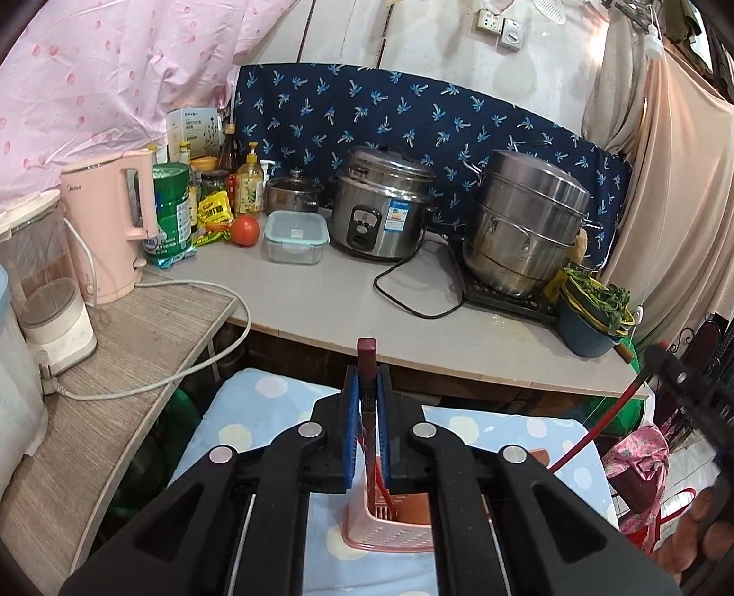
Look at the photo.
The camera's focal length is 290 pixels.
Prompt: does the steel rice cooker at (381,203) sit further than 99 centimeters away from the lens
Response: No.

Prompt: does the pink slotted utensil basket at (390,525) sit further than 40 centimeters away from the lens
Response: No.

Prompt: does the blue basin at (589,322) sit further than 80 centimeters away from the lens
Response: No.

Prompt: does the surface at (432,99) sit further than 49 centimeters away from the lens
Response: Yes.

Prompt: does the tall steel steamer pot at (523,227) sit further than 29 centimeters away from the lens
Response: Yes.

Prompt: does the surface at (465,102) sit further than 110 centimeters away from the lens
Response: No.

